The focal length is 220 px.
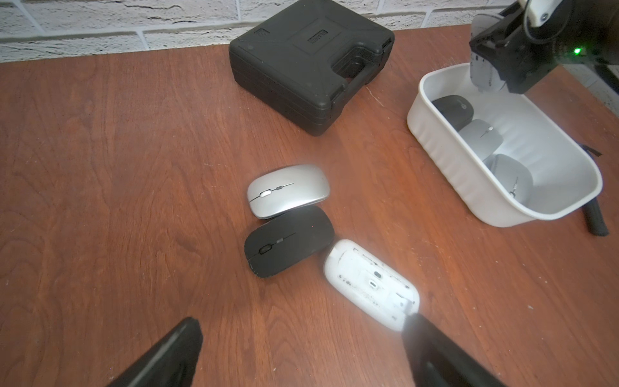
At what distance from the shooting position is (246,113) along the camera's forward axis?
14.22 inches

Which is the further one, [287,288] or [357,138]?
[357,138]

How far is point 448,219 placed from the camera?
31.2 centimetres

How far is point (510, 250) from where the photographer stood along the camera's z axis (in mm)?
301

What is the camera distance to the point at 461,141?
286 millimetres

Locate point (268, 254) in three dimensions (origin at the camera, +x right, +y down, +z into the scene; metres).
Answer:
(-0.041, 0.060, 0.246)

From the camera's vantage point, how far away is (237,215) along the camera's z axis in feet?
0.938

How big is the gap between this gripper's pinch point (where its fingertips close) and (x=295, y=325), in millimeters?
165

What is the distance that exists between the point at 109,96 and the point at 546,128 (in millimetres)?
681

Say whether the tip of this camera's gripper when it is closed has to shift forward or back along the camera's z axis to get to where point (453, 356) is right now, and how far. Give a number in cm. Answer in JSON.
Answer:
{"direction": "back", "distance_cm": 2.7}

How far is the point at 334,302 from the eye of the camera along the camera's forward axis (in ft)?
0.829

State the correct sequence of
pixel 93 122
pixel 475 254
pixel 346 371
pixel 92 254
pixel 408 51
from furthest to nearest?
pixel 408 51 > pixel 93 122 > pixel 475 254 > pixel 92 254 > pixel 346 371

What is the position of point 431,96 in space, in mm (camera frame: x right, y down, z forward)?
(220, -166, 376)

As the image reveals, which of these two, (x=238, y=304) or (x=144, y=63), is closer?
(x=238, y=304)

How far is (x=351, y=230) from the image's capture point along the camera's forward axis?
0.291 metres

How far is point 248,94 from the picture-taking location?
1.245 ft

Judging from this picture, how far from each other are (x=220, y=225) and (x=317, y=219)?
12.4 cm

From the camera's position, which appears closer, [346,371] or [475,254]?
[346,371]

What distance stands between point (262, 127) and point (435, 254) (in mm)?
306

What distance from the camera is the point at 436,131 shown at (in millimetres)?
320

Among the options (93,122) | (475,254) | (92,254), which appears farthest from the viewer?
(93,122)

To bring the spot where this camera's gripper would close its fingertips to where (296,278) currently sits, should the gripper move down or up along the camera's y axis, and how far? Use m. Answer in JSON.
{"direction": "down", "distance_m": 0.039}

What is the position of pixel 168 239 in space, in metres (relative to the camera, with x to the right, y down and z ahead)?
(-0.168, 0.047, 0.266)

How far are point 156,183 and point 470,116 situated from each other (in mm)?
507

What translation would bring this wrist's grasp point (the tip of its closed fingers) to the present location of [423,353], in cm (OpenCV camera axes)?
(4.4, 0.3, -1.5)

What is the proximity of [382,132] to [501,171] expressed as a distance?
0.179 metres

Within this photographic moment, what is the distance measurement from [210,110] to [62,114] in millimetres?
216
